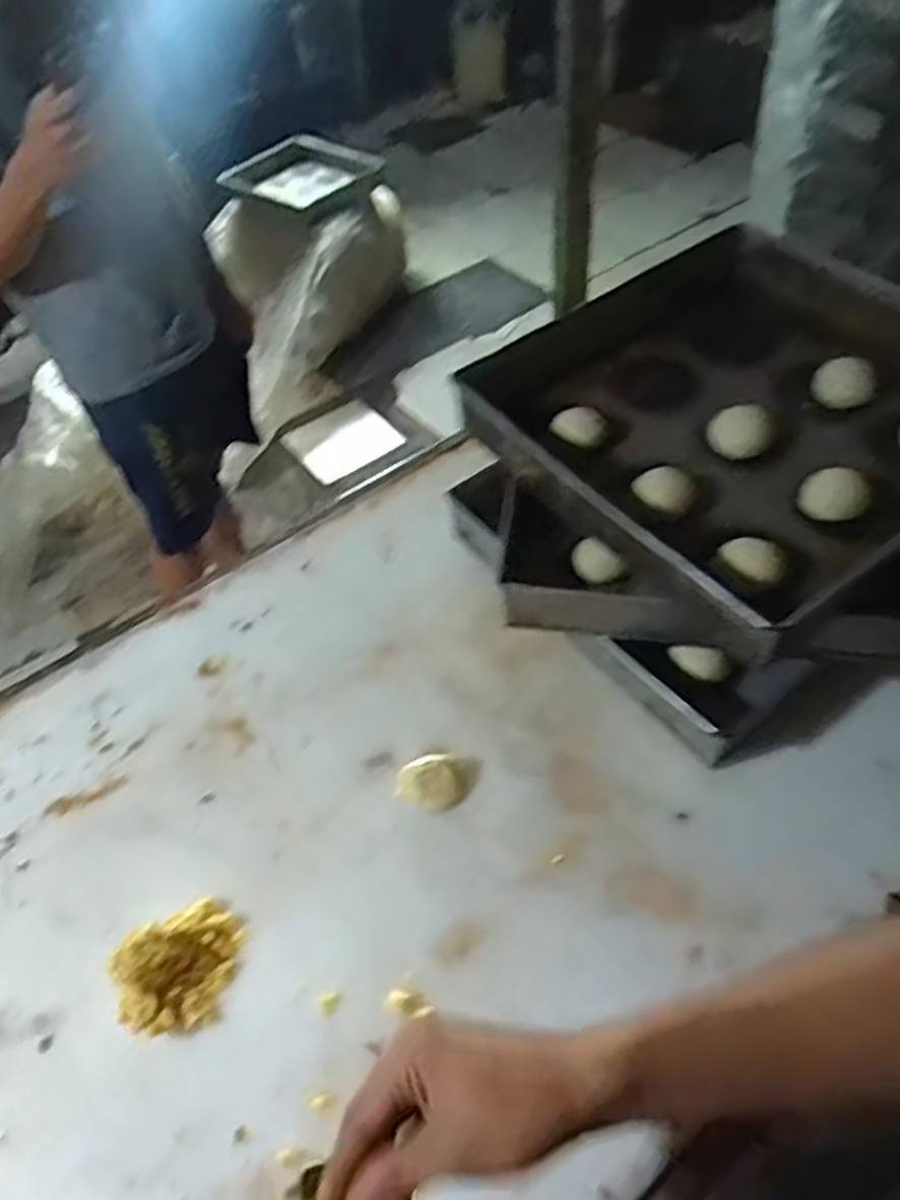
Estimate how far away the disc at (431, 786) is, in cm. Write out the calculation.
Edge pixels: (395, 783), (467, 783)
True span ≈ 6.6 cm
Span in the image = 467 - 395 = 72 px
Focal length ≈ 810 px
Distance = focal length · true span / span in the image = 810 · 6.6 / 72 = 74.2 cm
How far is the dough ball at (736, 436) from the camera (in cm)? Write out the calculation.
Edge pixels: (704, 433), (775, 432)
True span ≈ 6.8 cm
Span in the image = √((775 - 704)² + (433 - 432)²) = 71 px
Distance = focal length · true span / span in the image = 810 · 6.8 / 71 = 77.6 cm
